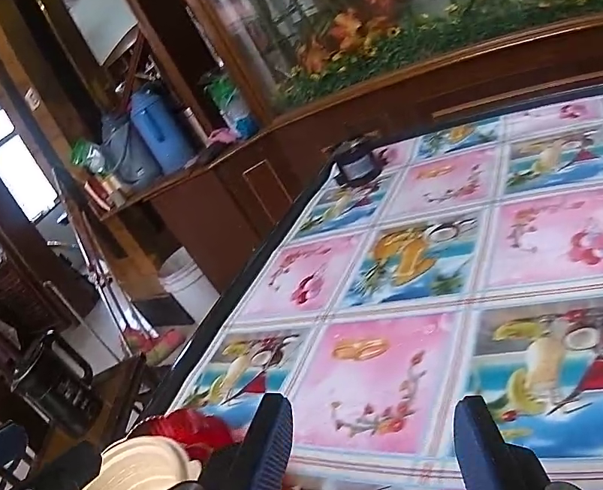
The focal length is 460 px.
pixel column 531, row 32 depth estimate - 107.2 centimetres
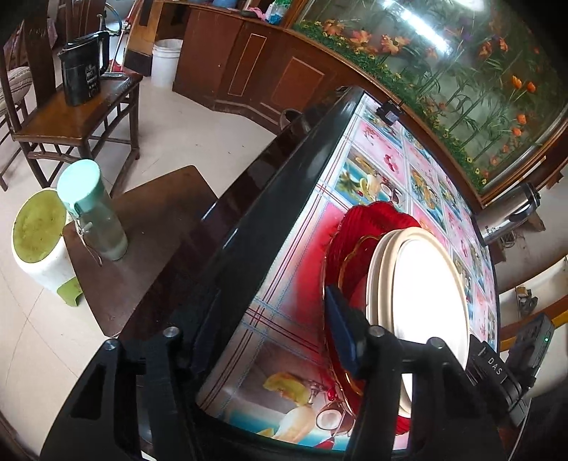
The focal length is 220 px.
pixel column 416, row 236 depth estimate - 13.7 centimetres
